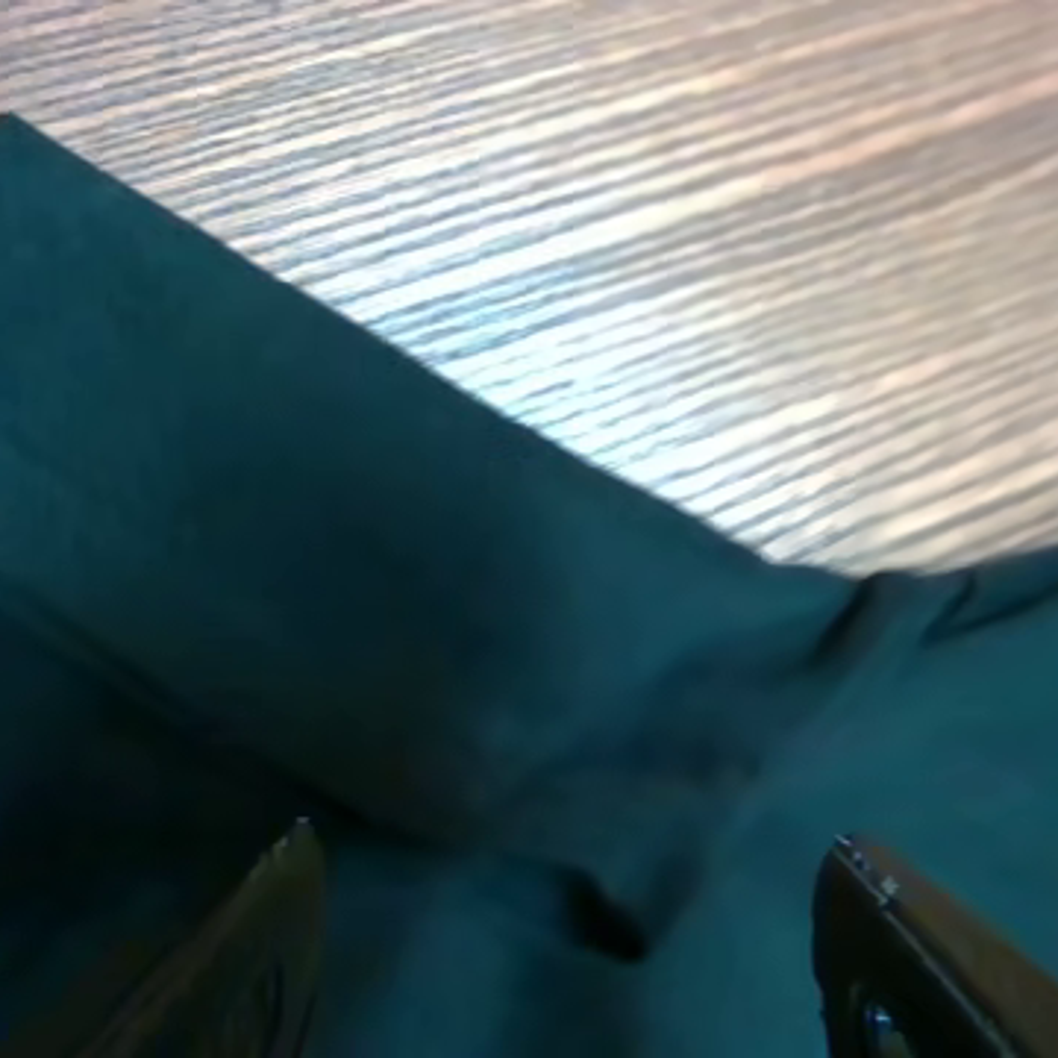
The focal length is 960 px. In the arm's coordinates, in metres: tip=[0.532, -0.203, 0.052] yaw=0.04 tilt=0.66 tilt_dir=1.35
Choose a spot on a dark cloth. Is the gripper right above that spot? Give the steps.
Dark cloth: at (224, 592)
Spot straight below the gripper: (502, 810)
Offset right in the image ≈ -0.043 m
Offset up in the image ≈ 0.032 m
Image right, in the arm's axes = (cos(yaw), sin(yaw)) = (cos(0.04), sin(0.04)) = (0.999, 0.040)
Image up, in the arm's axes = (-sin(yaw), cos(yaw)) = (-0.040, 0.999)
Move = offset right * image right + offset up * image up = -0.043 * (0.999, 0.040) + 0.032 * (-0.040, 0.999) = (-0.044, 0.030) m
Target = tip + move = (0.532, -0.203) + (-0.044, 0.030) = (0.488, -0.173) m
Distance to move = sqrt((-0.044)^2 + 0.030^2) = 0.053 m
Lined up (within 0.02 m)? 0.053 >= 0.02, so no
